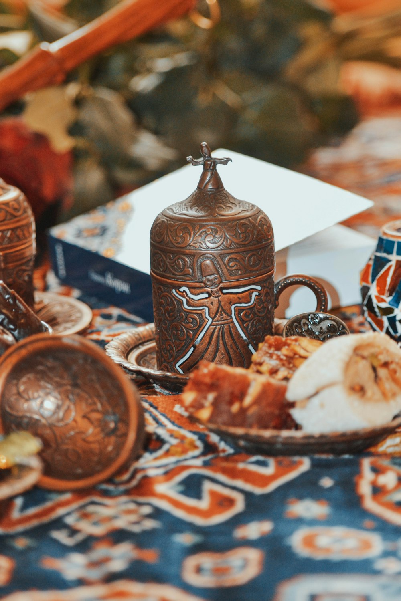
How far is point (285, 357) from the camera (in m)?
0.638
